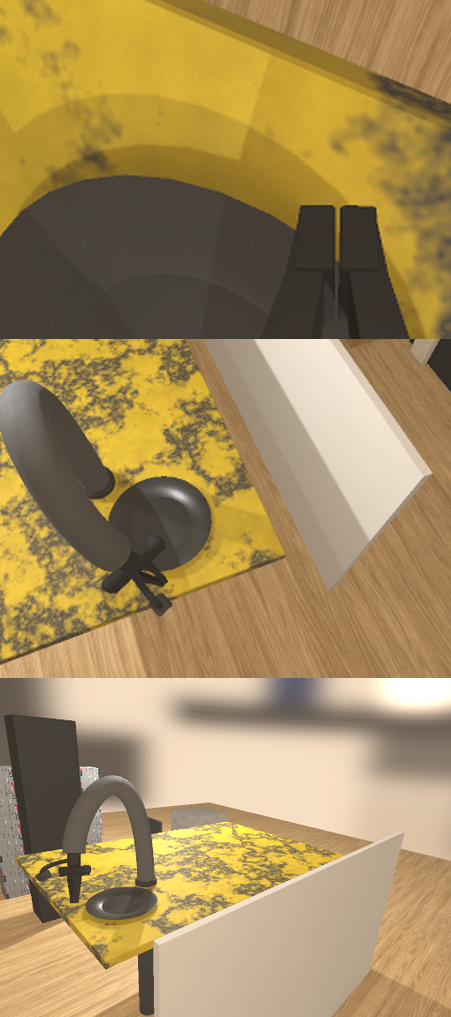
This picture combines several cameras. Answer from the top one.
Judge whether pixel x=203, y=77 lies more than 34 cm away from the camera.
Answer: No
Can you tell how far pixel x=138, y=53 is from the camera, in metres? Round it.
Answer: It's 0.19 m away.
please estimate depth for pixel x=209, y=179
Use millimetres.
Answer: Somewhere near 196 mm.
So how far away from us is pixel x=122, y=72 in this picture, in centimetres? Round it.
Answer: 20 cm.
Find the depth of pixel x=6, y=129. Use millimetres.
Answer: It's about 245 mm away.
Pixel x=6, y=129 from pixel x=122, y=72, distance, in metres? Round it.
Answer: About 0.08 m apart.
